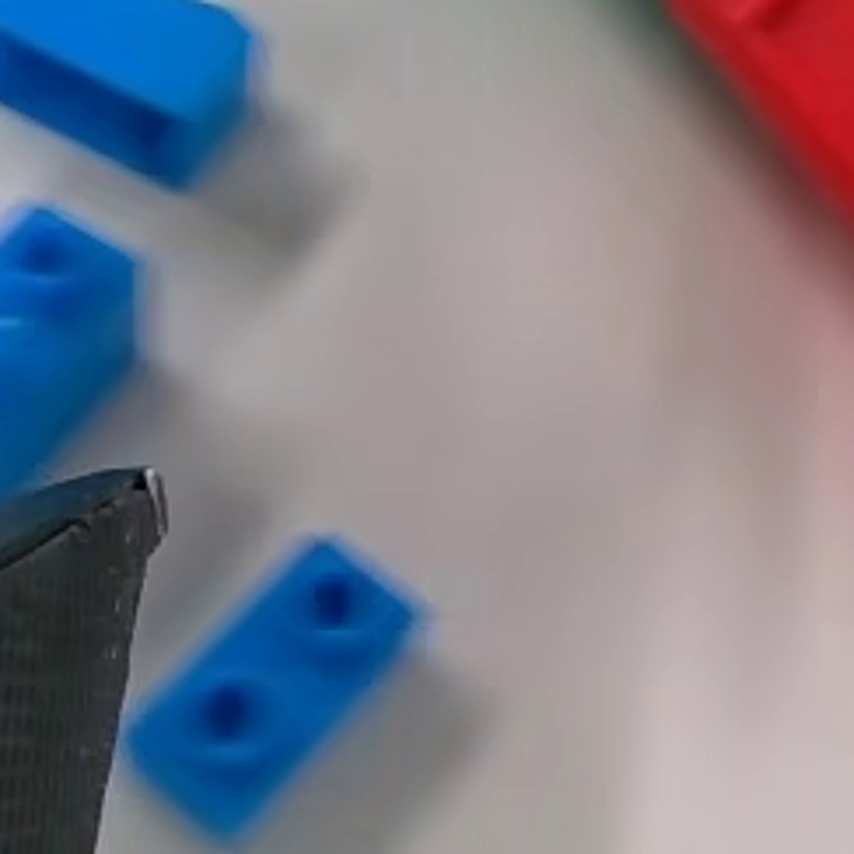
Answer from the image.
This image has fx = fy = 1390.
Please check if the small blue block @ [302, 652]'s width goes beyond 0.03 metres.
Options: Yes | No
No
